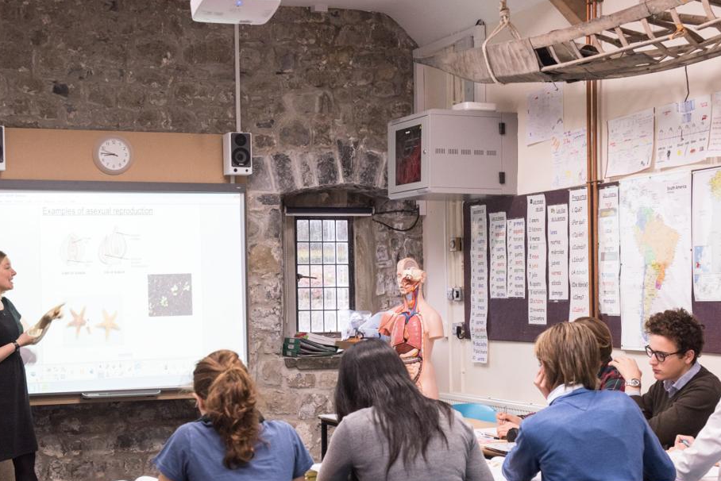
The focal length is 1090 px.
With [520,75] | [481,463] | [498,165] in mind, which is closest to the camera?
[481,463]

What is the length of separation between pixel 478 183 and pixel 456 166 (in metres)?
0.17

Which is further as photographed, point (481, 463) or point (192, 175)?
point (192, 175)

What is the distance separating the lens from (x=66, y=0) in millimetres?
6820

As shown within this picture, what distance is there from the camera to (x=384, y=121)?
24.5 feet

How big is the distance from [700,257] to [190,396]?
3250 mm

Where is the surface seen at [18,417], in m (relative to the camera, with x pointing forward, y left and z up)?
(6.11, 1.93, -1.00)

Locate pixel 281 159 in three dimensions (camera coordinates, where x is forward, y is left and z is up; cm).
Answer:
(720, 52, 53)

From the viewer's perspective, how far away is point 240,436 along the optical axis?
3.03m

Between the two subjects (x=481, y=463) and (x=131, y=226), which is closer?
(x=481, y=463)

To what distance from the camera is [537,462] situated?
3.29m

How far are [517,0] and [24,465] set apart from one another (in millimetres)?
3921

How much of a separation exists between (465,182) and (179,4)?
2.22 metres

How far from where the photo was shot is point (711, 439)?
3.52 meters

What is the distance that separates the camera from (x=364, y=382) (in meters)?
3.27

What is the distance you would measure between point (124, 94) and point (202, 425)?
13.9 feet

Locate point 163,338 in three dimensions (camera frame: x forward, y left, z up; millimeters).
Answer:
(6766, 1230, -612)

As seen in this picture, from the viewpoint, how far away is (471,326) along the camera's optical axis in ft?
22.9

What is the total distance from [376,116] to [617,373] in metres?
3.38

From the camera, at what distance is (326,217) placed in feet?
24.9

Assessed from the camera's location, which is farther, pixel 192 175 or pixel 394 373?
pixel 192 175

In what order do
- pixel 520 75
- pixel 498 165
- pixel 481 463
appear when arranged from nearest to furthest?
pixel 481 463, pixel 520 75, pixel 498 165

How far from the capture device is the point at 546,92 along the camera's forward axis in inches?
245
